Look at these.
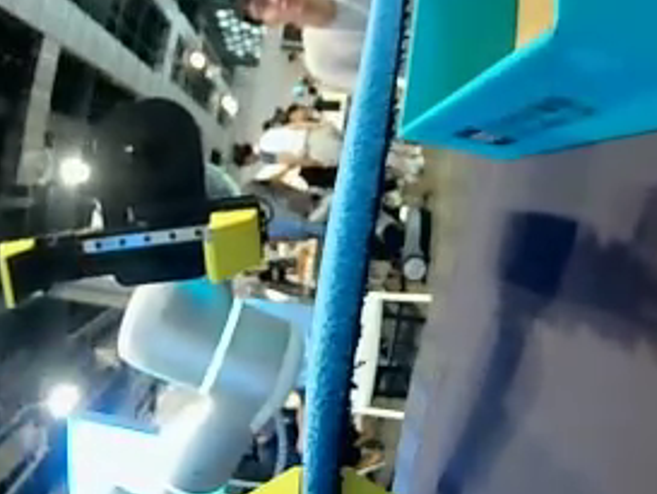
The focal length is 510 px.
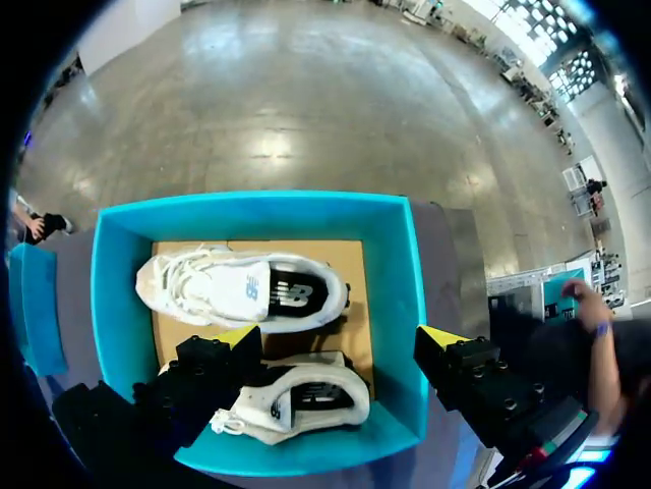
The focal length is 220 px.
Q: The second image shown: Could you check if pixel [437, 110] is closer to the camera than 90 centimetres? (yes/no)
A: No
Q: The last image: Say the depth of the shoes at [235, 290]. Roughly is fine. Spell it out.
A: Twenty centimetres
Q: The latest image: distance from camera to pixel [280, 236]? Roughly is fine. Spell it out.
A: Twenty-nine centimetres
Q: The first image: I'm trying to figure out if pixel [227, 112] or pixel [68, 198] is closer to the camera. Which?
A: Pixel [68, 198]
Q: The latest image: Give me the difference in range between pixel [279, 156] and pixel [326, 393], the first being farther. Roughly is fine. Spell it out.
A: Ninety-eight centimetres
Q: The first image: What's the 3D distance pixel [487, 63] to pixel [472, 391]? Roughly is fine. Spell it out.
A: Forty-one centimetres
